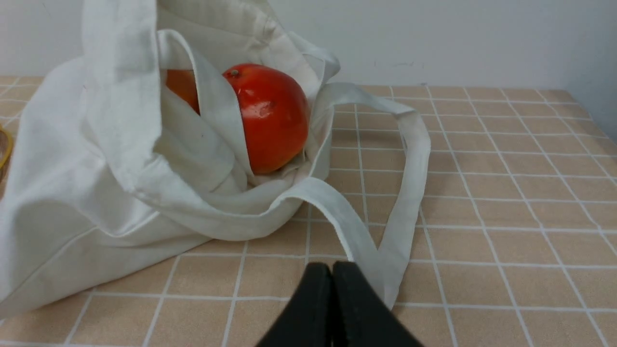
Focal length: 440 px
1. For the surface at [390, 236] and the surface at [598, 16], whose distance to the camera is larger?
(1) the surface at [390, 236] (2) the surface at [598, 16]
2
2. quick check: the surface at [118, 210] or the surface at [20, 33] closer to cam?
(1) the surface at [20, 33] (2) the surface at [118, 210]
2
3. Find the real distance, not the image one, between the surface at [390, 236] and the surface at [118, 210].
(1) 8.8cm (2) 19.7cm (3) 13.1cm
2
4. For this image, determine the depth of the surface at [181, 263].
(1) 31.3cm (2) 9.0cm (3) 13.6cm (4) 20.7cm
1
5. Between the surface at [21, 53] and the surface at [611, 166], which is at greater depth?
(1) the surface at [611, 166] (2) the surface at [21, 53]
2
